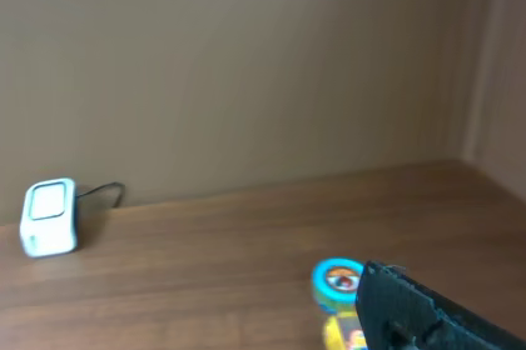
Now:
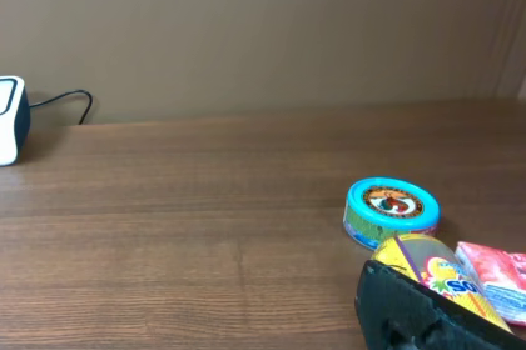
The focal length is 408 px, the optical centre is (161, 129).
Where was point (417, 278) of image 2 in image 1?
[344, 346]
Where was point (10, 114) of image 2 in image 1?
[67, 214]
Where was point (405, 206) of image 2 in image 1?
[351, 283]
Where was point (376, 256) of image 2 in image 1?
[326, 327]
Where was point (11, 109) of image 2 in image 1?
[67, 209]
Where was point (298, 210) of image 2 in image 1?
[283, 283]
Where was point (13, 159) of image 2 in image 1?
[72, 248]
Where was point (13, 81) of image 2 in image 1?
[64, 184]
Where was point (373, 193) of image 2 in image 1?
[332, 271]
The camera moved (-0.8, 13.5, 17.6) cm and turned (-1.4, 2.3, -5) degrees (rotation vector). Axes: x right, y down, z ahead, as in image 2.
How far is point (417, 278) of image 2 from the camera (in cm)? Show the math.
Match in image 1: (344, 346)
Lens distortion: small
With the camera's turn undone = (344, 346) rotated by (1.4, -2.3, 5) degrees = (304, 344)
Disparity in x = 304 − 417 = -113 px
Pixels from centre = 304 − 161 = 143 px
Depth = (focal length × move right − pixels from centre × move ahead) / disparity = (408 × (-0.8) − 143 × 17.6) / (-113) = (-326.4 − 2516.8) / (-113) = -2843.2 / (-113) = 25.2 cm
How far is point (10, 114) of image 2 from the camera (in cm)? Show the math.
Match in image 1: (67, 214)
Lens distortion: small
With the camera's turn undone = (67, 214) rotated by (1.4, -2.3, 5) degrees = (43, 195)
Disparity in y = 195 − 114 = 81 px
Pixels from centre = 195 − 129 = 66 px
Depth = (focal length × move down − pixels from centre × move ahead) / disparity = (408 × 13.5 − 66 × 17.6) / 81 = (5508 − 1161.6) / 81 = 4346.4 / 81 = 53.7 cm
